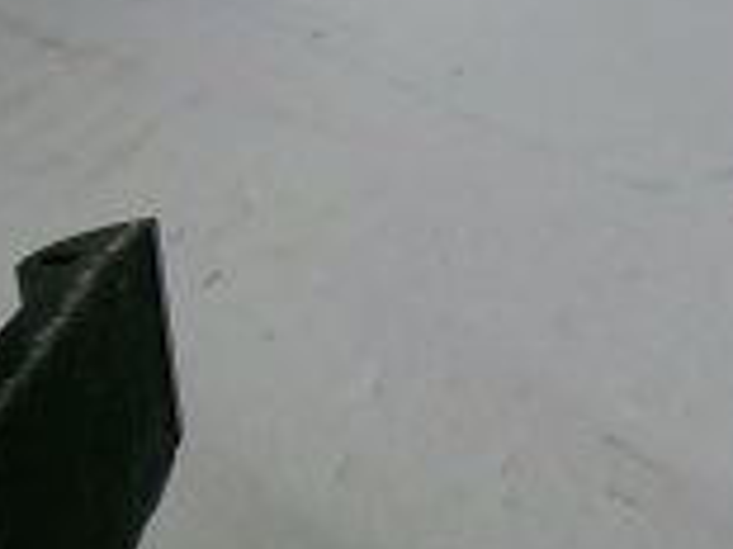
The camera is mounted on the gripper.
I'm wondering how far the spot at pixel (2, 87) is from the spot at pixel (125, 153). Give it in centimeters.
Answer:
4.1 cm
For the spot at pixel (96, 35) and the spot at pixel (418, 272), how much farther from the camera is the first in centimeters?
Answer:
5.9 cm
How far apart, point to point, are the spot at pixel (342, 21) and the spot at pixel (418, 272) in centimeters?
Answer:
9.2 cm
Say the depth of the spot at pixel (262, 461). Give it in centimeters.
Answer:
17.5 cm
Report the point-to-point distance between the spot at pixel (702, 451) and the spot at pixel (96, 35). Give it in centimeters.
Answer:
17.9 cm
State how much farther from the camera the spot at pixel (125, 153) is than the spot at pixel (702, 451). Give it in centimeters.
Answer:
5.9 cm
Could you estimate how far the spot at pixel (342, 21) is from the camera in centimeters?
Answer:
27.0 cm
